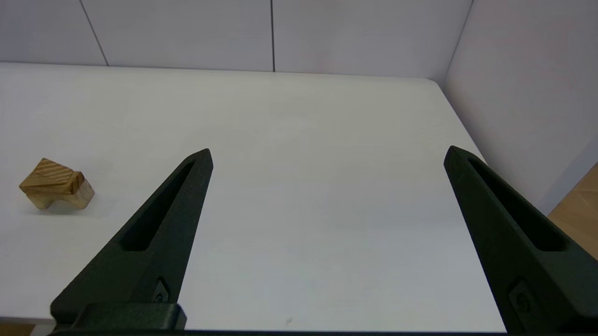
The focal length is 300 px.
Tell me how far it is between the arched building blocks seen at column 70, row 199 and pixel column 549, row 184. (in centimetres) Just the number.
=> 61.6
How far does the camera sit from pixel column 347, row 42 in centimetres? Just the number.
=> 65.4
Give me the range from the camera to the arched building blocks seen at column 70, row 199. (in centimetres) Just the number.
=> 37.3
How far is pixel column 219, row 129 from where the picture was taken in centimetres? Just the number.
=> 52.6
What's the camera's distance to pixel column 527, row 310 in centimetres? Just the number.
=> 7.4
